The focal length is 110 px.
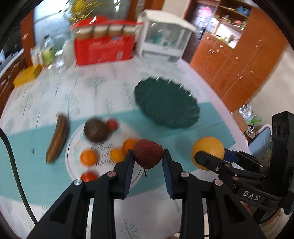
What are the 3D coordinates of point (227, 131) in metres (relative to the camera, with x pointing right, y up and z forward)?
(0.351, -0.028, 0.399)

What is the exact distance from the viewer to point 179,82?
496 millimetres

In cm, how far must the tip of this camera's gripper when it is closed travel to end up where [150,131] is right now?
18.5

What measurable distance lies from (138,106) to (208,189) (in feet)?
1.044

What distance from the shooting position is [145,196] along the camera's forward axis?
21.8 cm

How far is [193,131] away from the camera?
350 millimetres

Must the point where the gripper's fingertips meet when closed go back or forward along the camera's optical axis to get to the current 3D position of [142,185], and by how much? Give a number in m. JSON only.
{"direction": "forward", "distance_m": 0.100}

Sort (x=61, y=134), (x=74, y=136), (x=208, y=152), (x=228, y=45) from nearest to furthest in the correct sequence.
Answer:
(x=208, y=152) < (x=61, y=134) < (x=74, y=136) < (x=228, y=45)

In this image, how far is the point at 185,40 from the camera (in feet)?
1.514

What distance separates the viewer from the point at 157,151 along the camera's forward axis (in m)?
0.110

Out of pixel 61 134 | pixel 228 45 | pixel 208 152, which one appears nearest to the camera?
pixel 208 152

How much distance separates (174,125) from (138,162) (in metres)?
0.233

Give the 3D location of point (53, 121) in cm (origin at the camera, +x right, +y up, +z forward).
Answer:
(-27.8, 1.1, 25.6)

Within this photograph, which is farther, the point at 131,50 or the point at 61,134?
the point at 131,50

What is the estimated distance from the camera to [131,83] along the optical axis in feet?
1.357

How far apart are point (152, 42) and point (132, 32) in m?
0.117

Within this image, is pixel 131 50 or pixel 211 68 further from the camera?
pixel 211 68

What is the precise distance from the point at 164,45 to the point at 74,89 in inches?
18.50

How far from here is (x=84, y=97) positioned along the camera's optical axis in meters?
0.327

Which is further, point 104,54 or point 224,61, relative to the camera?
point 224,61

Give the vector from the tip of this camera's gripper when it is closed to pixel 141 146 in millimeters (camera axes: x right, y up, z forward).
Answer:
(-5, 14, -23)

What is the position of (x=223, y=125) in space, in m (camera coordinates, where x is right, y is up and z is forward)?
(0.339, -0.001, 0.413)

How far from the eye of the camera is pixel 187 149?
12.08 inches

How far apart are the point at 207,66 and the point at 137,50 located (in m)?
1.756

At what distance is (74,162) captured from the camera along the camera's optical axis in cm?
21.8

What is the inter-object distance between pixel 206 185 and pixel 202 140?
92mm

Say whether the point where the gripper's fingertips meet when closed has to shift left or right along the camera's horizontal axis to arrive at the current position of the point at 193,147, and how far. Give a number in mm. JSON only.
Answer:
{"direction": "right", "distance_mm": 72}
